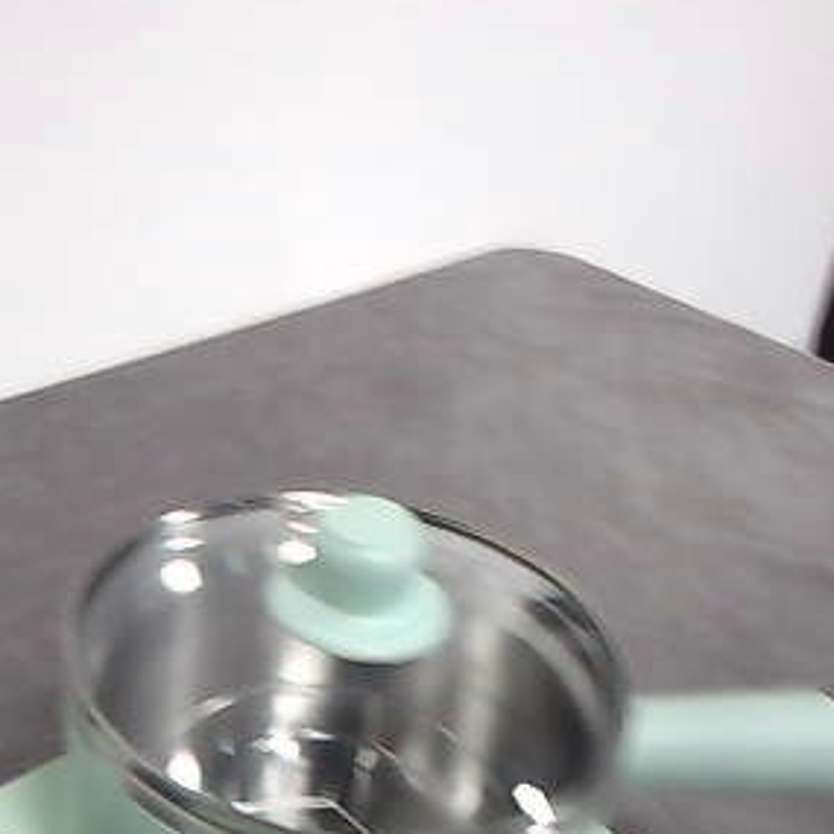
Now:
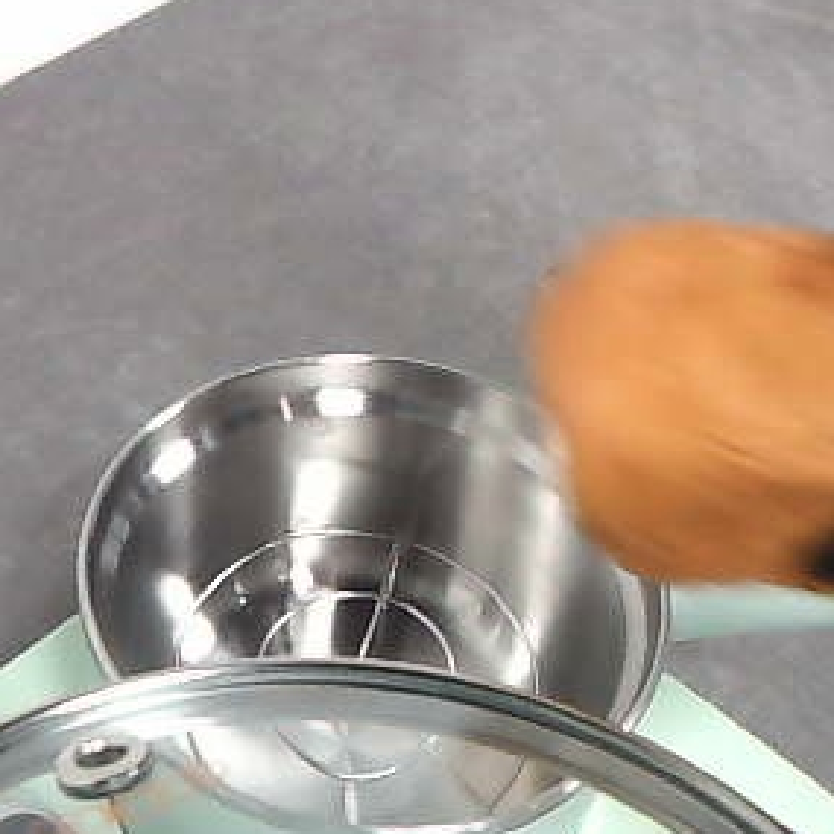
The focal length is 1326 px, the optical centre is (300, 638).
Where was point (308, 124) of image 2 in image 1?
[312, 432]
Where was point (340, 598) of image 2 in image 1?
[312, 738]
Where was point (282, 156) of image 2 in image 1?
[287, 453]
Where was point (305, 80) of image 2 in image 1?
[312, 402]
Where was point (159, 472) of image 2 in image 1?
[153, 584]
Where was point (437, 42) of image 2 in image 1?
[429, 384]
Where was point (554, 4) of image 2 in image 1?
[532, 365]
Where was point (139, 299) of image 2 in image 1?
hidden
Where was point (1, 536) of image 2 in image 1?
out of view
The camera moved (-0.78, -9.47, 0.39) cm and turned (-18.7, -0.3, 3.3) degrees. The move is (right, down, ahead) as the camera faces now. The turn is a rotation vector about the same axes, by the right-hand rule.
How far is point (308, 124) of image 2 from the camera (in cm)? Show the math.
Same point in image 1: (312, 432)
Lens distortion: small
Without the rotation = (312, 432) rotated by (18.7, 0.3, -3.3) degrees = (294, -54)
Parallax in y = -54 - 124 = -178 px
Pixels from centre = -54 - 638 = -692 px
Depth = (focal length * move down - pixels from centre * move ahead) / parallax = (1326 * (-9.47) - (-692) * 0.39) / (-178) = (-12557.22 - (-269.88)) / (-178) = -12287.34 / (-178) = 69.0 cm
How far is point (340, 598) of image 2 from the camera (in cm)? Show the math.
Same point in image 1: (312, 738)
Lens distortion: small
Without the rotation = (312, 738) rotated by (18.7, 0.3, -3.3) degrees = (313, 297)
Parallax in y = 297 - 598 = -301 px
Pixels from centre = 297 - 638 = -341 px
Depth = (focal length * move down - pixels from centre * move ahead) / parallax = (1326 * (-9.47) - (-341) * 0.39) / (-301) = (-12557.22 - (-132.99)) / (-301) = -12424.23 / (-301) = 41.3 cm
